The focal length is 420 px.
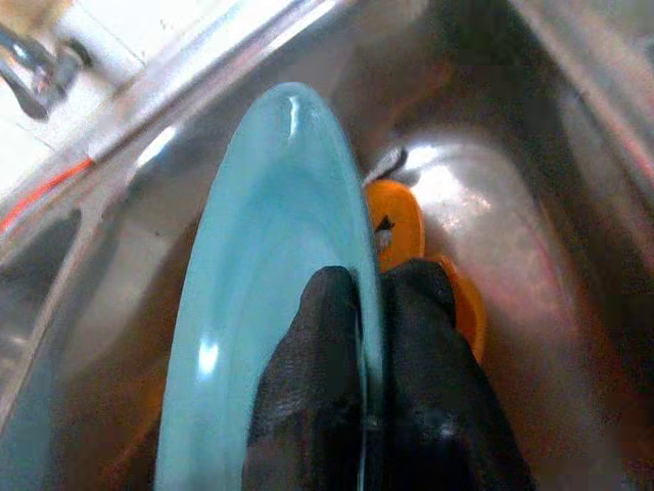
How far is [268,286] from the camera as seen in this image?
0.19 meters

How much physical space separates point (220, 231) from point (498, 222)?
189 mm

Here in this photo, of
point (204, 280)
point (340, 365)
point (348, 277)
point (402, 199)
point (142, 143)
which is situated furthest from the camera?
point (142, 143)

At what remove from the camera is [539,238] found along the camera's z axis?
25.9 cm

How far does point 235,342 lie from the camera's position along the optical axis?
0.21 metres

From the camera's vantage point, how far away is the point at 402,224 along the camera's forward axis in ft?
1.05

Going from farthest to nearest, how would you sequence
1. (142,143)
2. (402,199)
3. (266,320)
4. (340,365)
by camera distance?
(142,143)
(402,199)
(266,320)
(340,365)

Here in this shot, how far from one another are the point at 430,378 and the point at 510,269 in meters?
0.23

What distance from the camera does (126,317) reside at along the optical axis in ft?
1.15

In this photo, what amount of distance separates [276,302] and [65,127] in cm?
44.3

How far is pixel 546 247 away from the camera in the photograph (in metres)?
0.25

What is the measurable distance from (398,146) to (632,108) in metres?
0.24

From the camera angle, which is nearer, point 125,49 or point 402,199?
point 402,199

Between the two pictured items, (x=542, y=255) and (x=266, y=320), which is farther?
(x=542, y=255)

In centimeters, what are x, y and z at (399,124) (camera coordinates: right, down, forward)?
(5.9, -9.5, 33.0)

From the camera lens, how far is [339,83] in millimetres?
310

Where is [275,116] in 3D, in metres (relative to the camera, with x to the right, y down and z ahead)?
(-0.019, -0.048, 0.156)

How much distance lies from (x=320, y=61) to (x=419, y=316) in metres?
0.27

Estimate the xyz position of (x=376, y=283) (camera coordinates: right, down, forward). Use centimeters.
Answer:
(0.9, 0.8, 7.6)

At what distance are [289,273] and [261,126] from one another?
0.06 m

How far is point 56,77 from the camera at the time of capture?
1.221 ft

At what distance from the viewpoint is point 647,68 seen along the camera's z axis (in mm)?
113
